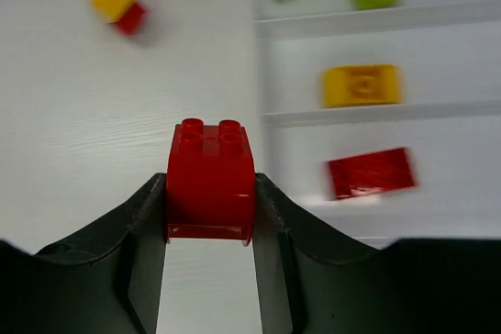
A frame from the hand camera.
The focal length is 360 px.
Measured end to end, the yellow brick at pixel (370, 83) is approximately 5.9 cm.
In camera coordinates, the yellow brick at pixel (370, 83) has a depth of 28.9 cm.
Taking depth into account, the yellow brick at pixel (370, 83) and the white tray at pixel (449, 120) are 7.4 cm apart.
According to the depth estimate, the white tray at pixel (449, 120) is 29.4 cm from the camera.
